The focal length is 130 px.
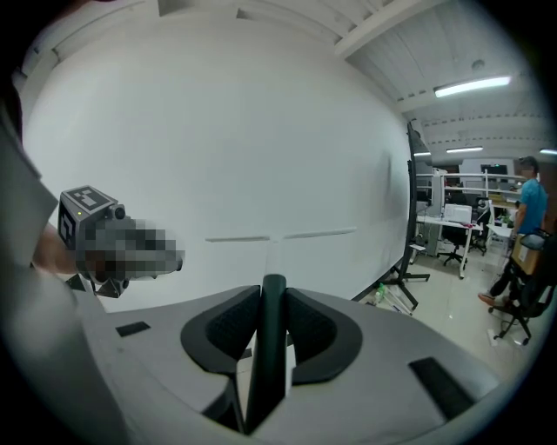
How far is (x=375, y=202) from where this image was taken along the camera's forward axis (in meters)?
1.07

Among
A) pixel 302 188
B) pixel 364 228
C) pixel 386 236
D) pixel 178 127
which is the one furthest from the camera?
pixel 386 236

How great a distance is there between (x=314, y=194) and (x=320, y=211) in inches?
4.64

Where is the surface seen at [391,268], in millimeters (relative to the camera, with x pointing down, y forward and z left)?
(661, 1481, -1608)

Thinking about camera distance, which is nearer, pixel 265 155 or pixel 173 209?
pixel 173 209

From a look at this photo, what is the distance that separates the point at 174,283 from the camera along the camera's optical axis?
1.682 feet

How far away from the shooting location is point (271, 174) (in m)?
0.65

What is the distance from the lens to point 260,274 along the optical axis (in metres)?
0.69

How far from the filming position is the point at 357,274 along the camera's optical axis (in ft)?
3.54

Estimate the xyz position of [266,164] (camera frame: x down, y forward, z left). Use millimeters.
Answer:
(-288, 630, 59)

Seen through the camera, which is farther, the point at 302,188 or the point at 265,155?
the point at 302,188

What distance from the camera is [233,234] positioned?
0.61m

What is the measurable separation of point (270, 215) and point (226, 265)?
0.33m

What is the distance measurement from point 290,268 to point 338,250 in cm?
40.8

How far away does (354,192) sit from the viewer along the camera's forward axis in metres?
0.92

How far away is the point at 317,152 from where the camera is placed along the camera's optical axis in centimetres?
74.2

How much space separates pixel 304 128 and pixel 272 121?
0.20 meters

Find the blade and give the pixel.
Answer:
[273,257]
